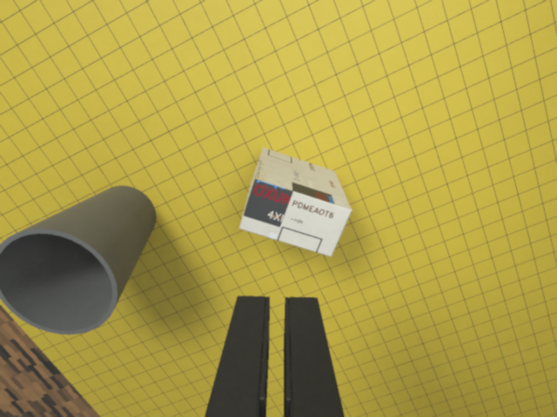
Could you work out the full three-part move from my fingertips to pixel (x=66, y=54)?
Answer:
About 0.157 meters to the left, 0.076 meters up and 0.206 meters forward.
How should I move, left or right, to get my gripper in line with the cup at (x=70, y=273)?
Answer:
Left, no doubt.
Tell me the distance between the camera and the cup at (x=70, y=273).
Answer:
I'd estimate 0.273 meters.
how far do I still have to push forward to be even with the box at (x=296, y=203)
Answer:
0.120 meters more.
How distant is pixel (x=504, y=321) from the gripper fingertips?
Answer:
Estimated at 0.339 meters.
How much further along its pointing direction must the tool tip go to reach the level of pixel (x=200, y=306)?
Answer:
Around 0.207 meters forward.
